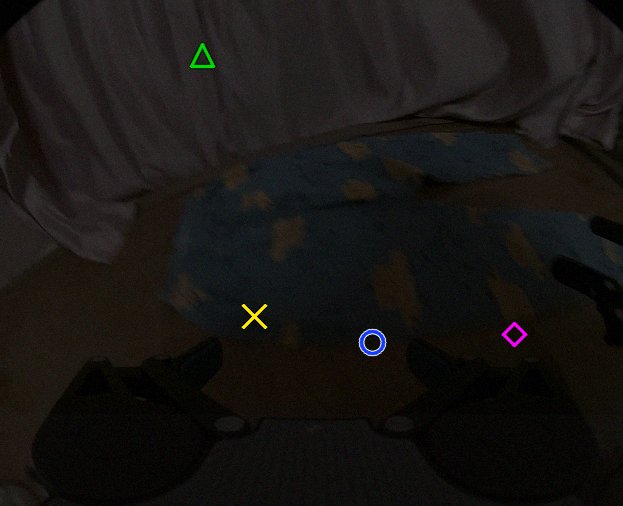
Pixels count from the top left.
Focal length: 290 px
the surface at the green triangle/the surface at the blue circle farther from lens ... the surface at the green triangle
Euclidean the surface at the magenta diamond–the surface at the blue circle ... 17.6 centimeters
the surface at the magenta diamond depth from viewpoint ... 27.9 centimeters
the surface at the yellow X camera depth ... 34.2 centimeters
